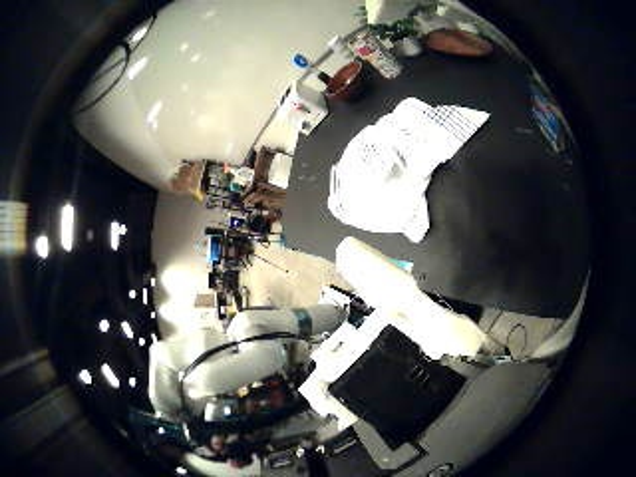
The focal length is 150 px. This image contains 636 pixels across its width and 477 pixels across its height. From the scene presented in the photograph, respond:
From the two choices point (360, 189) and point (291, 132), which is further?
point (291, 132)

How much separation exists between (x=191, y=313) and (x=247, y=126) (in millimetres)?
6169

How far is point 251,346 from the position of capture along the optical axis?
0.240 metres

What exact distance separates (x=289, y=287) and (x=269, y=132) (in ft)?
6.458

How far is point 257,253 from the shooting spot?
11.850 ft

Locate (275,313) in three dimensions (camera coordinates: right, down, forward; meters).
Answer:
(-0.107, 0.202, 0.361)

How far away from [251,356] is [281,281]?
89.33 inches

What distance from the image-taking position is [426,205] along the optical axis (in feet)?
0.755

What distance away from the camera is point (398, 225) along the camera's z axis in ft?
0.867

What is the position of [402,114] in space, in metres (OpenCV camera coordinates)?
(0.199, -0.282, 0.253)

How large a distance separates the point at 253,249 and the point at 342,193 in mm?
4039

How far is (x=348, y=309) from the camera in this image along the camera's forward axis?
17.12 inches

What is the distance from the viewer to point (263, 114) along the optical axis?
918 millimetres

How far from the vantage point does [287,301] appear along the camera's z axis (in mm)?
2149

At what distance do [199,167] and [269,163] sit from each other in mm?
1219

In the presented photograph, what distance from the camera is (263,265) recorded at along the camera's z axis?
3150mm

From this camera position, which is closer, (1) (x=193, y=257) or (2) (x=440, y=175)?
(2) (x=440, y=175)

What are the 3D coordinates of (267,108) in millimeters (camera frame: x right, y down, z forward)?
(-357, -935, 856)

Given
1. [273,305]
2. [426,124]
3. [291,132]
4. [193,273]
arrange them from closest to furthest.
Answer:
[426,124] < [291,132] < [273,305] < [193,273]

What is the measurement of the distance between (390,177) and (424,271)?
186mm

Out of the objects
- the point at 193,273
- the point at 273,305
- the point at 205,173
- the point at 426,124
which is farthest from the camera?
the point at 193,273

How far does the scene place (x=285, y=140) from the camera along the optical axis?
124.8 centimetres
